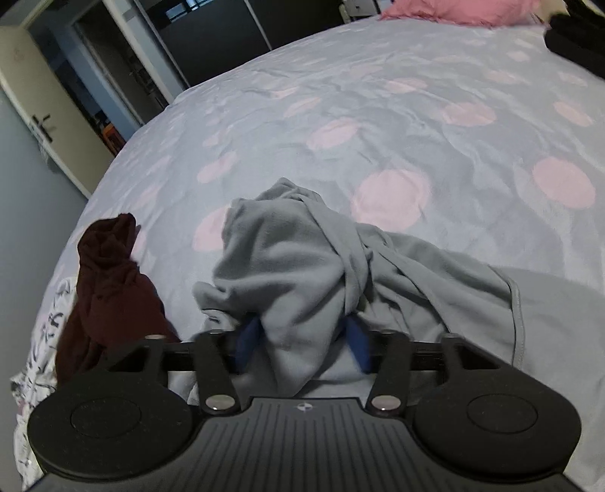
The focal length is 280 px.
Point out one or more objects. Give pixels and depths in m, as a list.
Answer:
- grey garment [303,265]: 0.152 m

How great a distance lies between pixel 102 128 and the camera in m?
2.835

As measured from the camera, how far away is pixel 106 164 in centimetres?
192.2

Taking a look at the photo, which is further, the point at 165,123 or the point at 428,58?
the point at 165,123

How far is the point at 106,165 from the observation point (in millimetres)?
1907

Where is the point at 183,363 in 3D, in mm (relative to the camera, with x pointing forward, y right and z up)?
(84, -40, -37)

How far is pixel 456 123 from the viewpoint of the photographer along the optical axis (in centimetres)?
27.4

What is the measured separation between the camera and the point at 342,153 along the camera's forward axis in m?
0.309

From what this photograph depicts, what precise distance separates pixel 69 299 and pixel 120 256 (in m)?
0.142

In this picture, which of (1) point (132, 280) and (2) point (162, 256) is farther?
(2) point (162, 256)

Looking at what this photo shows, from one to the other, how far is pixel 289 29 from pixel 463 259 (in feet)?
8.204

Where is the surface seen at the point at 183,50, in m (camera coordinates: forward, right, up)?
(1.740, -0.998, 1.674)

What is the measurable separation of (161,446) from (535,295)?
0.206 meters

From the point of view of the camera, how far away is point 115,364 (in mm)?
70

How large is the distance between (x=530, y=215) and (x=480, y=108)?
0.197m

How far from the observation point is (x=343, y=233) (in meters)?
0.164

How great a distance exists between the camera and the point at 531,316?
0.132 metres

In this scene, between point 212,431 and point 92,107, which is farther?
point 92,107
